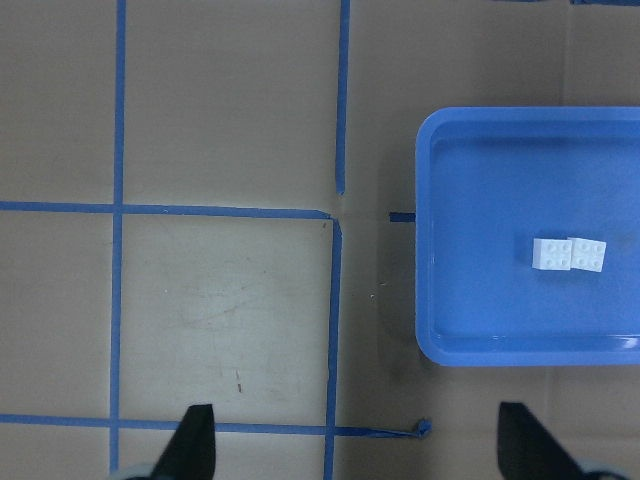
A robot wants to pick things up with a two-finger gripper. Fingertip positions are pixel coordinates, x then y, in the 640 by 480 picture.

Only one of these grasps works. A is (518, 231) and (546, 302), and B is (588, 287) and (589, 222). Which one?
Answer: B

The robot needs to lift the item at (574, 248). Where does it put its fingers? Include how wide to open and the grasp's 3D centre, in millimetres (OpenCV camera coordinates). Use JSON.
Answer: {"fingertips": [[563, 277], [567, 228]], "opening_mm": 54, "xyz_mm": [264, 13, 503]}

